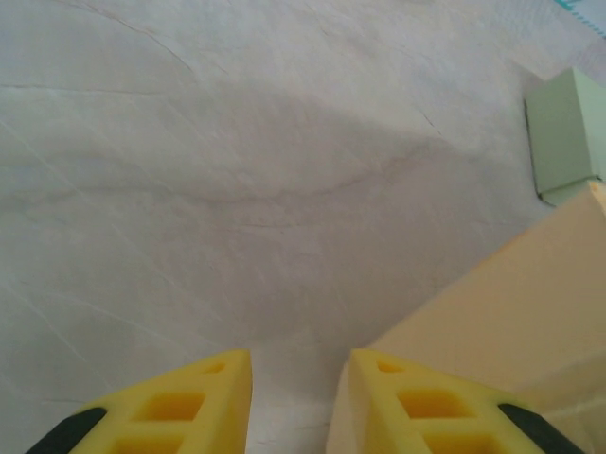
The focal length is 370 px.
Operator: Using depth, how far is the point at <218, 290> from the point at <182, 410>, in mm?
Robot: Around 84 millimeters.
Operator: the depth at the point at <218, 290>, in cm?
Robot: Around 15.6 centimeters.
